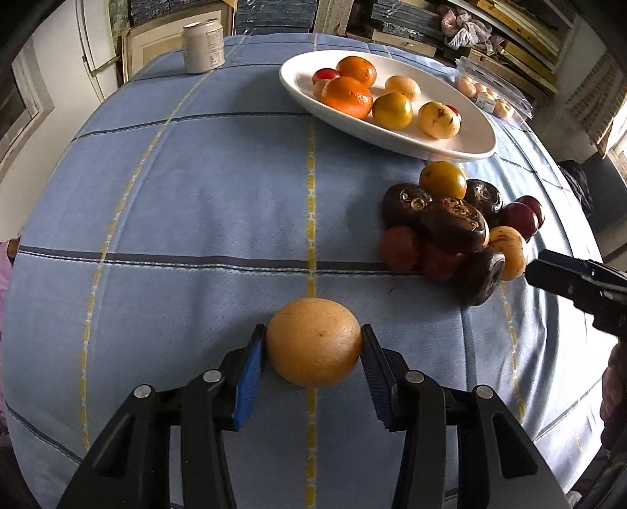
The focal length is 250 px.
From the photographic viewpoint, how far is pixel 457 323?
0.137 metres

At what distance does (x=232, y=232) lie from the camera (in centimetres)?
15.1

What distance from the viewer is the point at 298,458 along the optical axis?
3.76 inches

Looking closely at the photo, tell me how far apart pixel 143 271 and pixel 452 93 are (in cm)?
41.3

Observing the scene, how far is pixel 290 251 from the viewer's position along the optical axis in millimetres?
149

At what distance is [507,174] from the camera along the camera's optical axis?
22.7 centimetres

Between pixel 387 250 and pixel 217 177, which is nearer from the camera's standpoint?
pixel 387 250

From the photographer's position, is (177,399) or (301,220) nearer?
(177,399)

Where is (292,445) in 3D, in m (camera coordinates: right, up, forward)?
(-0.011, -0.100, 0.099)

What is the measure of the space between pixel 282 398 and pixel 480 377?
0.429ft

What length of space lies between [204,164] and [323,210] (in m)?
0.106

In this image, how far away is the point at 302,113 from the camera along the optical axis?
21.7cm

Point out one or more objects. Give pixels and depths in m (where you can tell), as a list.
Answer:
- tin can [203, 45]
- round tan fruit [313, 341]: 0.094 m

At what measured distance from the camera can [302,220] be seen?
0.523ft

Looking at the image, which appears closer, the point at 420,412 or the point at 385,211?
the point at 420,412

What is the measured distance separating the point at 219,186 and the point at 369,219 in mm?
111

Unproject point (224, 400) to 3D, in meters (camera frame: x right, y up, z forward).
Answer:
(-0.030, -0.048, 0.066)

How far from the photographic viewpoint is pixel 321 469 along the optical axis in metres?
0.093
